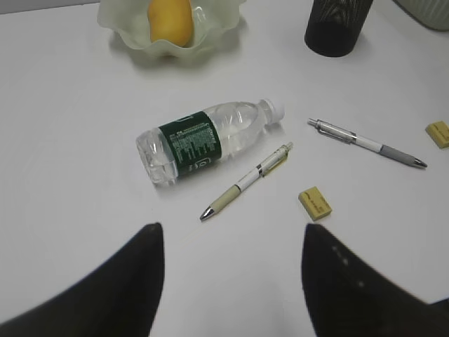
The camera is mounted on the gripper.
What's the spacing between the jaw tips and the cream-barrelled pen in millimetres? A rough figure will do. Return JSON.
=> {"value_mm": 271}
